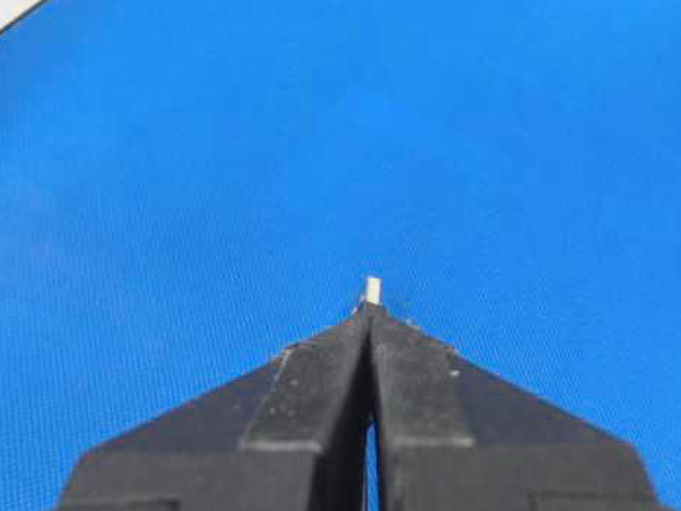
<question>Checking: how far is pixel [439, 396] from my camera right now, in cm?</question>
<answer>Close to 11.1 cm.</answer>
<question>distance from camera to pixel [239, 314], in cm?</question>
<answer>26.2 cm from the camera.</answer>
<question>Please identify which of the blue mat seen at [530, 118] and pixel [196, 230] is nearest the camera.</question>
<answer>Pixel [196, 230].</answer>
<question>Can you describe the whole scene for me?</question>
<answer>A bright blue, finely textured surface fills most of the view, with a pale edge showing in the top left corner. Two dark, scuffed gripper fingers reach in from the bottom and taper toward the middle. A small, pale, narrow piece sticks up right at their tips.</answer>
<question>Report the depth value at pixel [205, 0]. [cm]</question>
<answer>Depth: 34.7 cm.</answer>
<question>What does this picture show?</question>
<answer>Two dark gripper fingers come together at a small pale piece, seen against a bright blue textured surface.</answer>
